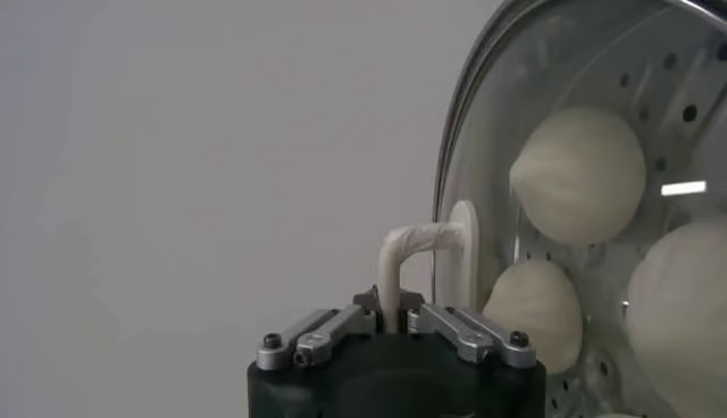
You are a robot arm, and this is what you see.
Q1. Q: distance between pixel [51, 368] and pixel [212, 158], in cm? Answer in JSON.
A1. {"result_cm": 30.9}

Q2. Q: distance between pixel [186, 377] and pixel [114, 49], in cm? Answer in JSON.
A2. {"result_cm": 45.2}

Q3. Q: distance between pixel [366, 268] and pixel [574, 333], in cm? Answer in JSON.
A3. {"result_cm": 28.3}

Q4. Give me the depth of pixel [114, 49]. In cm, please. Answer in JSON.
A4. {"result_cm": 51.5}

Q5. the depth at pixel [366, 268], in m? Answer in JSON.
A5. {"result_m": 0.505}

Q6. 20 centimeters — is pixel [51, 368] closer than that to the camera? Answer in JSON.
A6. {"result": false}

